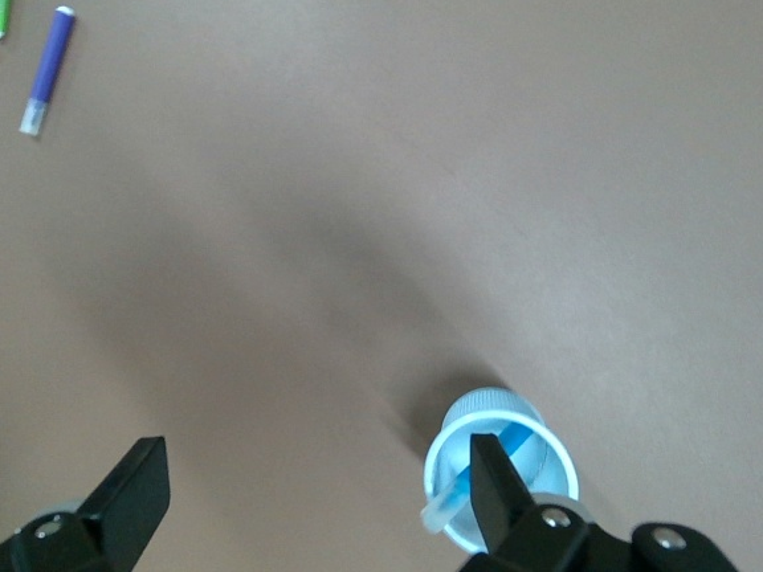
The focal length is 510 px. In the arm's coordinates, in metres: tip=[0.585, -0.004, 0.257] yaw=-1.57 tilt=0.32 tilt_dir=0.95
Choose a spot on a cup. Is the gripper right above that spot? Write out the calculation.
Cup: at (546, 469)
Spot straight below the gripper: (421, 350)
Offset right in the picture ≈ 0.092 m
Offset up in the picture ≈ -0.083 m
Picture right, in the arm's axes = (cos(yaw), sin(yaw)) = (cos(-1.57), sin(-1.57)) = (0.001, -1.000)
Picture up, in the arm's axes = (-sin(yaw), cos(yaw)) = (1.000, 0.001)
Move = offset right × picture right + offset up × picture up = 0.092 × (0.001, -1.000) + (-0.083) × (1.000, 0.001) = (-0.083, -0.092) m
Target = tip + move = (0.585, -0.004) + (-0.083, -0.092) = (0.502, -0.096) m
Length of the move = √((-0.083)² + (-0.092)²) = 0.124 m
Lined up (within 0.02 m)? 0.124 ≥ 0.02, so no
